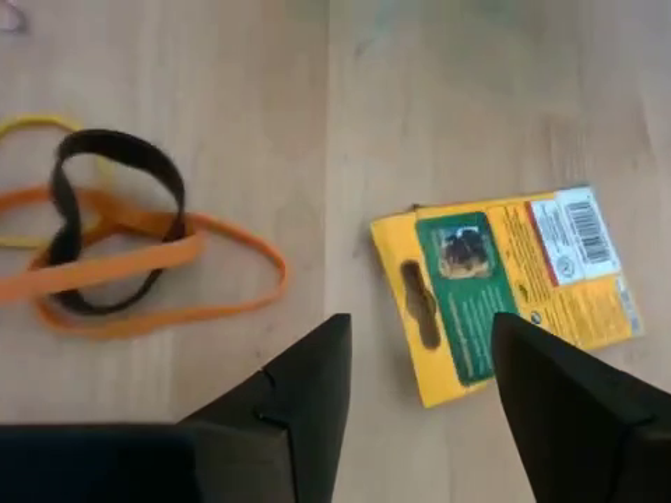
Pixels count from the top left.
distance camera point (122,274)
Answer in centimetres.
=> 12.6 centimetres
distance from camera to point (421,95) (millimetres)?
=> 198 millimetres
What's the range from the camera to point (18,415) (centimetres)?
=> 12.7 centimetres
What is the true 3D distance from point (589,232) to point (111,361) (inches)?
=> 7.5 inches
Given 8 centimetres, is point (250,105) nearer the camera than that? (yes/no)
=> no
